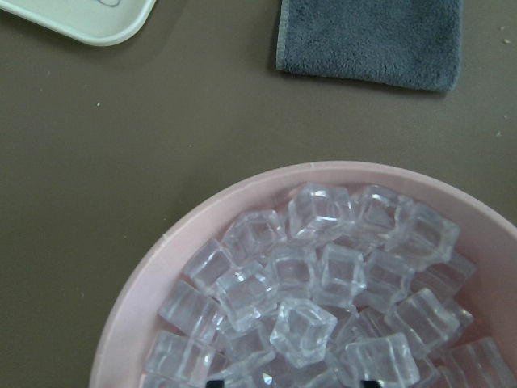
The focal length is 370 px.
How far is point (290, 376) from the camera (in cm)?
18.9
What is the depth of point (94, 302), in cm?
25.2
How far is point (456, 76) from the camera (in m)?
0.25
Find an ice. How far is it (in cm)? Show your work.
Location: (304, 326)
Edge pixels: (291, 362), (312, 302)
Span in pixels = √((312 - 291)² + (362 - 302)²) = 64 px
True span ≈ 3.3 cm
Distance = focal length · true span / span in pixels = 370 · 3.3 / 64 = 19.1 cm
